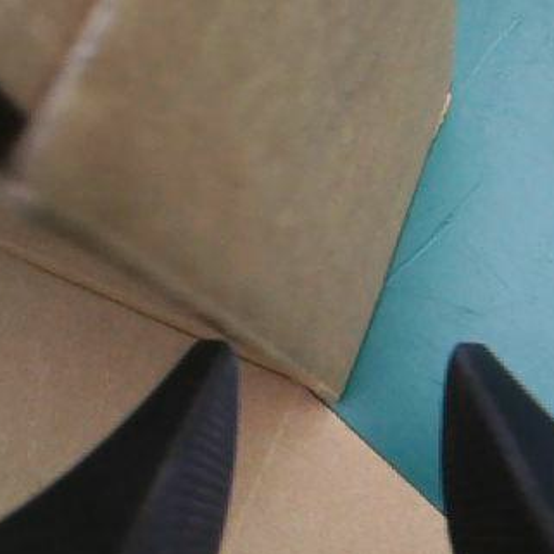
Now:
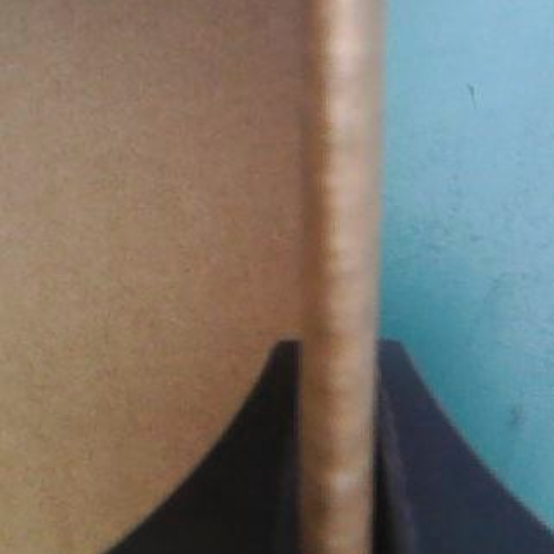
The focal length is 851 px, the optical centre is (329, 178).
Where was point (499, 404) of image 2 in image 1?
out of view
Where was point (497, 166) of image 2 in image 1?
out of view
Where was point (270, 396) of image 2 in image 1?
on the gripper
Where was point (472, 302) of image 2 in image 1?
out of view
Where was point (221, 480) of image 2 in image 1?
on the gripper
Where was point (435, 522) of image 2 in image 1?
on the gripper
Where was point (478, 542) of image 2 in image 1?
on the gripper
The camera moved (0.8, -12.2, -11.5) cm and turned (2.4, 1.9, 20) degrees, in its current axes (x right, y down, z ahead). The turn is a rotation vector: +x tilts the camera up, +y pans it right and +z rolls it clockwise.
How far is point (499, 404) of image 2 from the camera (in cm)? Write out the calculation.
Same point in image 1: out of view, so can't triangulate
Depth by eye ≈ 35.6 cm
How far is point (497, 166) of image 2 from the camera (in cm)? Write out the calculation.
Same point in image 1: out of view, so can't triangulate
Depth by eye ≈ 38.3 cm
